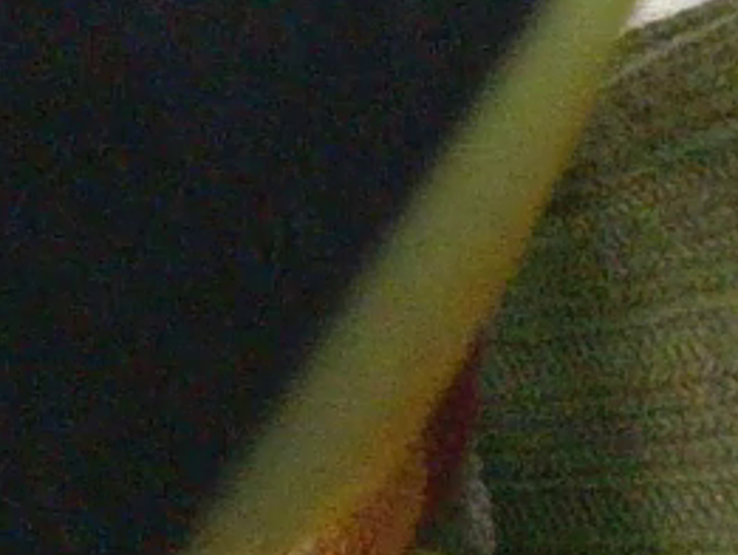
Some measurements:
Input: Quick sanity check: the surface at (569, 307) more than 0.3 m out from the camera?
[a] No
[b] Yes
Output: a
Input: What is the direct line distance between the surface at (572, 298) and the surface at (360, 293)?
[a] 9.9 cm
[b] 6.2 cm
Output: b
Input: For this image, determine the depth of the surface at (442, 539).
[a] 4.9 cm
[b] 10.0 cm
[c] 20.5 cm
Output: b
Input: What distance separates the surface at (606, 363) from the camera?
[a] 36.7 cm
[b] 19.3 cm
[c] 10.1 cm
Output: c
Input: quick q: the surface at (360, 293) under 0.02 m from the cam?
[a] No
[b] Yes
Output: a
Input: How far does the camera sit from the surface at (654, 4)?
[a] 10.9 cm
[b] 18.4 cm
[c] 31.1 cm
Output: a
